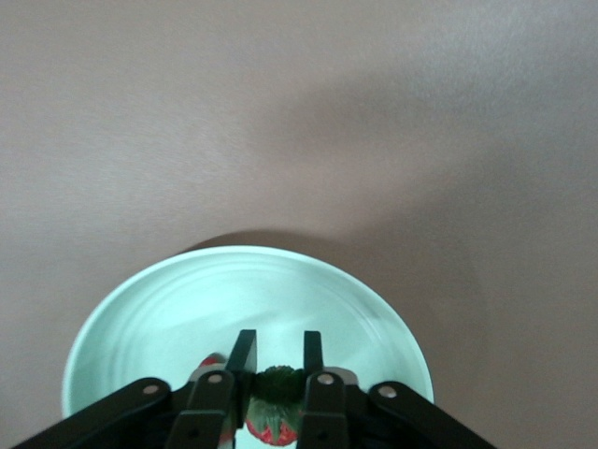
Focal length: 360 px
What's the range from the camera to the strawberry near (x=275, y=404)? 13.2 centimetres.
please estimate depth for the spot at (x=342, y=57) 17.7 centimetres.
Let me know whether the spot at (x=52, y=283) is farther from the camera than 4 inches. Yes.
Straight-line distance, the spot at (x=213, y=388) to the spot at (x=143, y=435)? 2.3 centimetres.
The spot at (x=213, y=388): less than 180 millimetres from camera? Yes.
